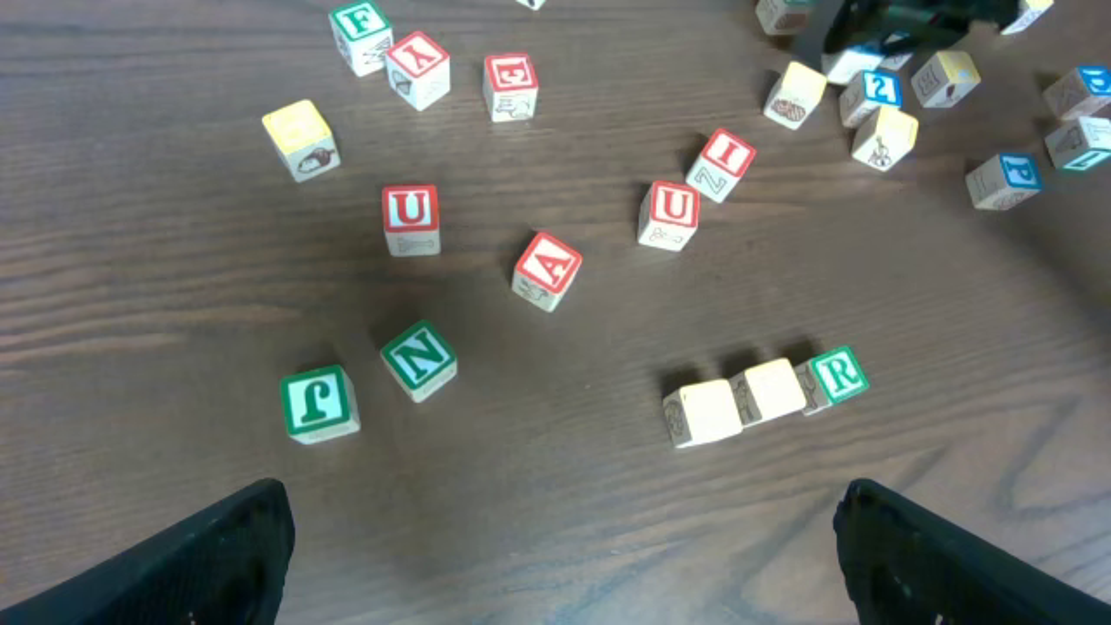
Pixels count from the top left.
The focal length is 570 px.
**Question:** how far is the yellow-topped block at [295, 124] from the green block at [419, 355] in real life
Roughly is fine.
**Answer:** ~157 millimeters

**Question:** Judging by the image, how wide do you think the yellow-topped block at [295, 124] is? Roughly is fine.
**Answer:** Roughly 30 millimeters.

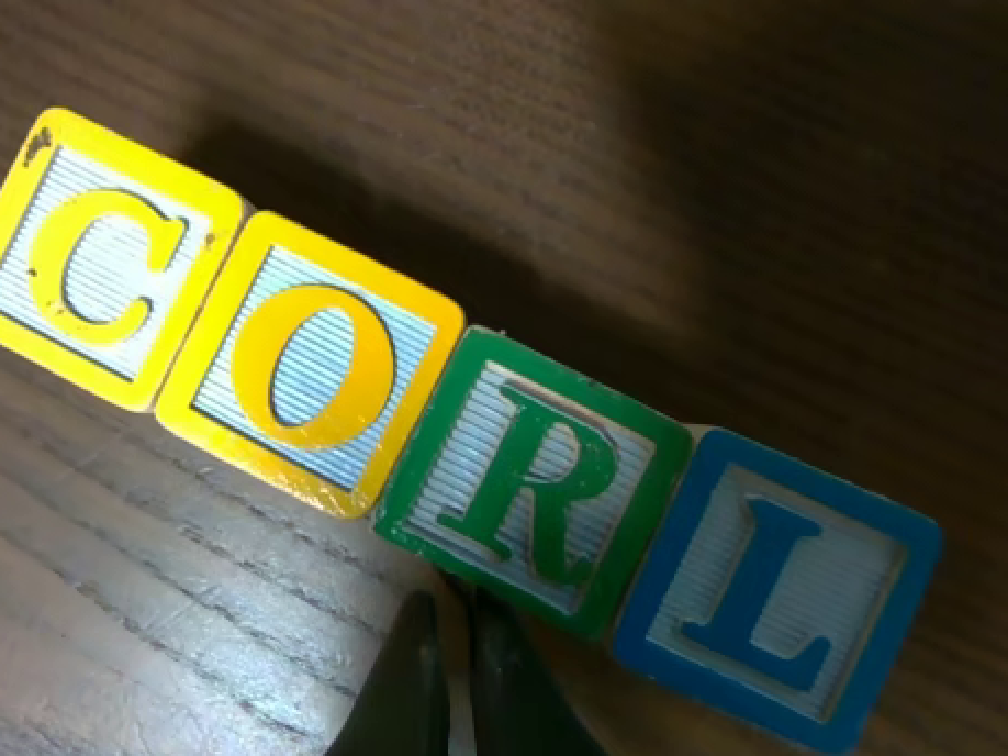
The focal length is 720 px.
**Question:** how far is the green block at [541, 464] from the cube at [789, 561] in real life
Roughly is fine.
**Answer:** ~30 millimeters

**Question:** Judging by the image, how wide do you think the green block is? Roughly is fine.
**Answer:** Roughly 30 millimeters.

